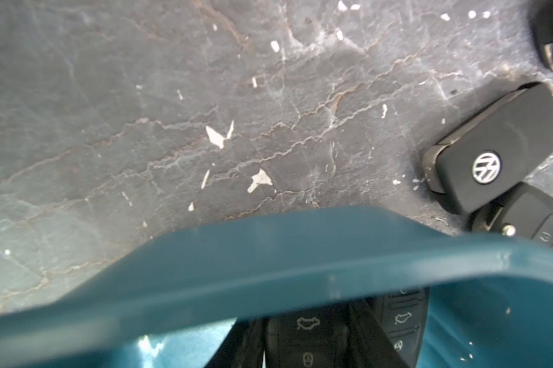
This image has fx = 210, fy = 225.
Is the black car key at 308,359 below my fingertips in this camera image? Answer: Yes.
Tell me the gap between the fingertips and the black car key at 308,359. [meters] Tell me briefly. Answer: About 0.024 m straight-line.
